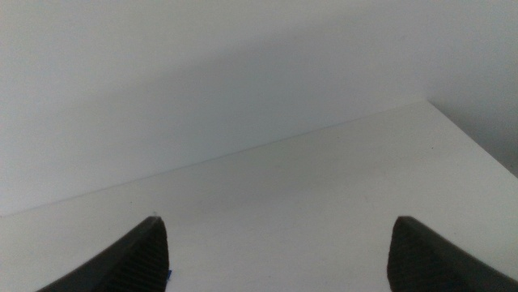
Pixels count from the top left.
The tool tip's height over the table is 19 cm.
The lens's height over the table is 27 cm.
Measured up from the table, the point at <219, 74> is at 15 cm.
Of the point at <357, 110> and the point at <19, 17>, the point at <357, 110> is lower.
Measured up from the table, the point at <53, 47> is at 27 cm.
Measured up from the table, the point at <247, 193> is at 0 cm.
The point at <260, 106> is 7 cm above the table.
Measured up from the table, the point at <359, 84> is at 6 cm.
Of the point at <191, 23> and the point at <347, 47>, the point at <191, 23> is higher.
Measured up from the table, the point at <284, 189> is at 0 cm.
